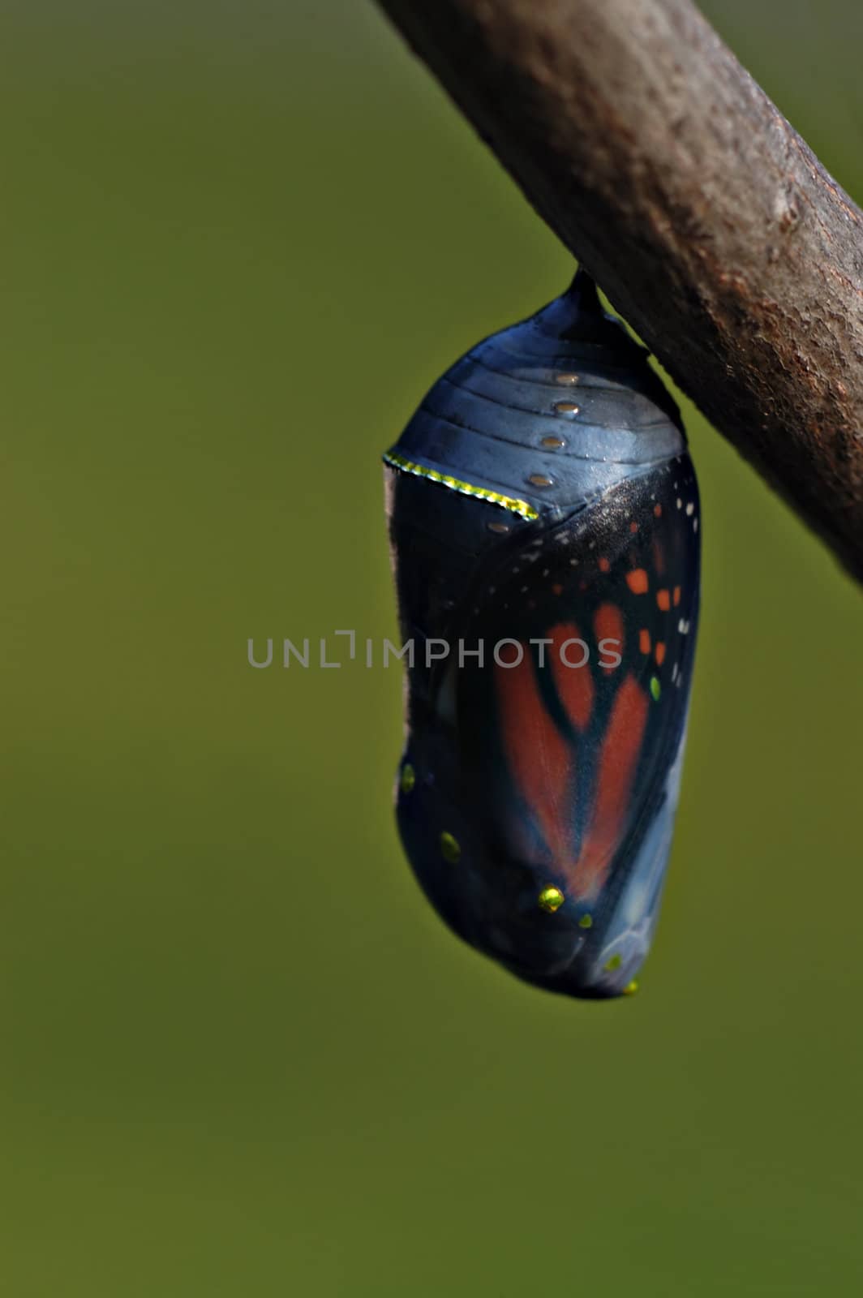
Question: Quick one: depth of the translucent pupal casing at (x=556, y=636)?
A. 51 mm B. 36 mm C. 73 mm
Answer: C

Question: Estimate the translucent pupal casing at (x=556, y=636)'s real width, not how big it looks in the image. Report lengths in mm.
Answer: 11 mm

Question: How long is the translucent pupal casing at (x=556, y=636) from one end to the other?
A. 27 mm B. 53 mm
Answer: A

